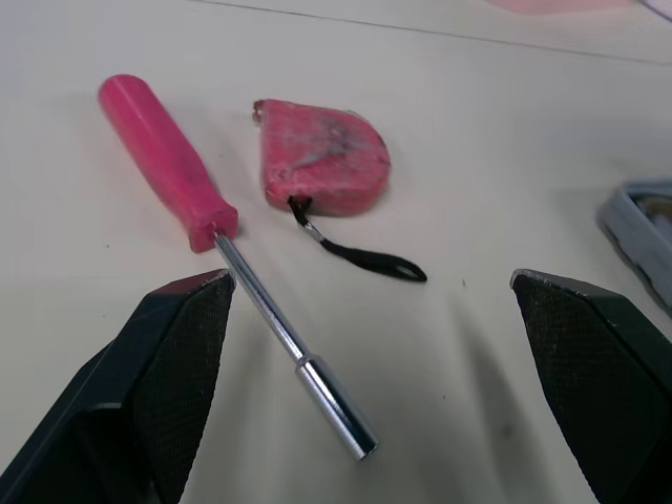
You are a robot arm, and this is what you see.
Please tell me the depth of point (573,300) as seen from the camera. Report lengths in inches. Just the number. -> 3.1
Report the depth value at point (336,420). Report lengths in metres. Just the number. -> 0.122
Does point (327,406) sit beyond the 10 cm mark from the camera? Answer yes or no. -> yes
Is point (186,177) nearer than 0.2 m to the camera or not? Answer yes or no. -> yes
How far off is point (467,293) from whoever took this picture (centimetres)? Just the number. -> 17.0
